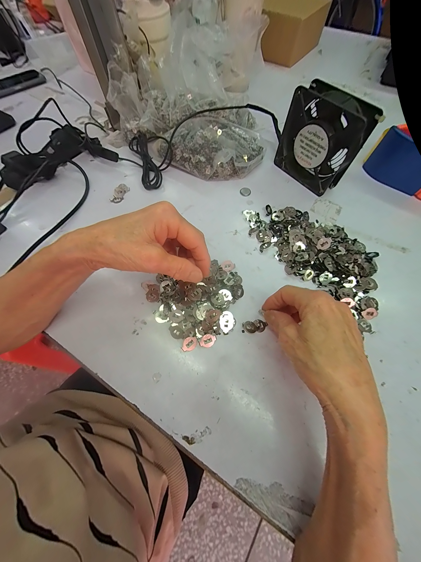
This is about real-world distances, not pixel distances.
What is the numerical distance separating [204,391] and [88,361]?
14.0cm

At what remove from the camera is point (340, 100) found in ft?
0.908

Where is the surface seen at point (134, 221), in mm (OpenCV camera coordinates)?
(-66, -51, 170)

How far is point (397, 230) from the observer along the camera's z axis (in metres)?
0.319

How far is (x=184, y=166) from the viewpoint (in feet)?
1.194

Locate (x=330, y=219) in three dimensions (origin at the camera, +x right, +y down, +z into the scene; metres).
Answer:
(0.202, -0.104, 0.331)

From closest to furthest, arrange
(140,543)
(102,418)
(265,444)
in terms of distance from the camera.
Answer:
1. (265,444)
2. (140,543)
3. (102,418)

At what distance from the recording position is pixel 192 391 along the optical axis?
0.219m

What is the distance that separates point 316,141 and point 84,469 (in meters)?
0.559

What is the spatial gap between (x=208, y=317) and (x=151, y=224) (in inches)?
4.99

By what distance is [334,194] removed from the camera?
0.353m

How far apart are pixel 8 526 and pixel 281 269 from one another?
0.381 m

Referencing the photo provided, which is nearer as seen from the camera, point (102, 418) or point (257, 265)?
point (257, 265)

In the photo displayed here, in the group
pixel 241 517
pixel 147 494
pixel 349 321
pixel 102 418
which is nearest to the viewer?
pixel 349 321

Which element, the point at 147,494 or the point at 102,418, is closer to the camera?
the point at 147,494

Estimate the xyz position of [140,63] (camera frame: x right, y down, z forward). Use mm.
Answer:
(-127, -394, 358)

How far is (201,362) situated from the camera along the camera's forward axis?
231 mm

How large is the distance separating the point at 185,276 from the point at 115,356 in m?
0.131

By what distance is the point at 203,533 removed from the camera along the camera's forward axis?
725 millimetres

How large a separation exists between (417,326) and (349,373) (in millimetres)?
207

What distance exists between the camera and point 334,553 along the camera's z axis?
0.132 metres

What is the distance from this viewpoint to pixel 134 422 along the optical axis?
0.363 metres

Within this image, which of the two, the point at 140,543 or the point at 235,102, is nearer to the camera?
the point at 140,543
